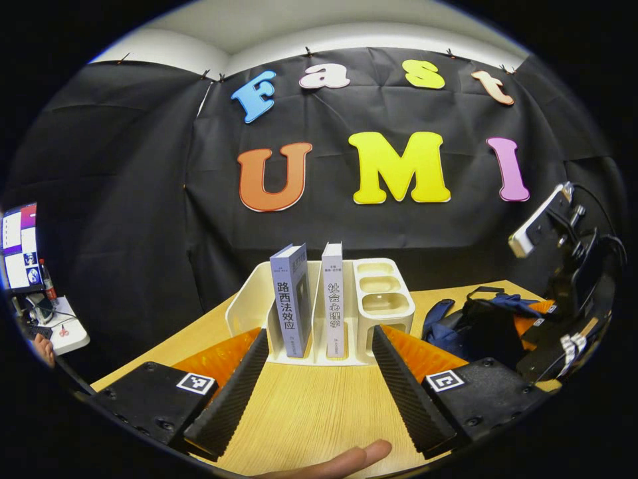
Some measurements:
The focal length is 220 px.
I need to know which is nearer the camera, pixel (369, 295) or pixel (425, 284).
pixel (369, 295)
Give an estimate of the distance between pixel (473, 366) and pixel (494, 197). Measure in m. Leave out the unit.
0.781
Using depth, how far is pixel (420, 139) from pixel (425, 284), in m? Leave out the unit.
0.600
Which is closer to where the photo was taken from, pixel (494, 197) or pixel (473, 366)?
pixel (473, 366)
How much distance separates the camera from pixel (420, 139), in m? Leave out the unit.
0.621
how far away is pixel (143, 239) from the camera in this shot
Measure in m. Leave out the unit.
0.602
